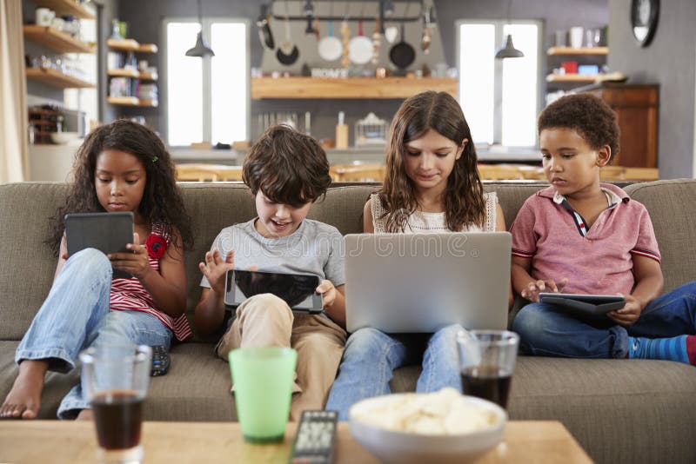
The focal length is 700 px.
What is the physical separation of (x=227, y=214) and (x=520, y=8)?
726 cm

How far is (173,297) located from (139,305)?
3.2 inches

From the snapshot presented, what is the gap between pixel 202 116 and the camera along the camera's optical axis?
8.44 metres

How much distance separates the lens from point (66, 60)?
6.29 meters

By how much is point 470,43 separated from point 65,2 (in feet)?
15.5

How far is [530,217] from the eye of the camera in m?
1.90

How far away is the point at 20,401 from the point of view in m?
1.31

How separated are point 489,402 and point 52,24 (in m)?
5.14

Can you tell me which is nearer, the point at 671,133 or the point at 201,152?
the point at 671,133

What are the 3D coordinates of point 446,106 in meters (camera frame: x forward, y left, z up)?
(1.88, -0.27, 0.34)

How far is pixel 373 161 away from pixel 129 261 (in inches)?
200

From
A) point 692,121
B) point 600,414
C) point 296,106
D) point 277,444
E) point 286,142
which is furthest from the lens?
point 296,106

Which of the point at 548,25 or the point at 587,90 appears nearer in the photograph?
the point at 587,90

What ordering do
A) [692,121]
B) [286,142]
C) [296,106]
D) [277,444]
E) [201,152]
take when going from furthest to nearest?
[296,106] → [201,152] → [692,121] → [286,142] → [277,444]

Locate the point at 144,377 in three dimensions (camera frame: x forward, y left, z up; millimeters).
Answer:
(824, 239, -171)

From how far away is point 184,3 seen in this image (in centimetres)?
830

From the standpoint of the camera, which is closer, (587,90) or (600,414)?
(600,414)

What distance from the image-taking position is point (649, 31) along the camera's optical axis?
5.66 metres

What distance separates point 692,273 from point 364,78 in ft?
20.0

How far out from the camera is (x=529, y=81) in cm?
841

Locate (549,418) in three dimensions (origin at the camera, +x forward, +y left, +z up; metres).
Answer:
(1.40, -0.40, -0.37)

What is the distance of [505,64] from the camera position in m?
8.38

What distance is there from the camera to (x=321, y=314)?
1.71m
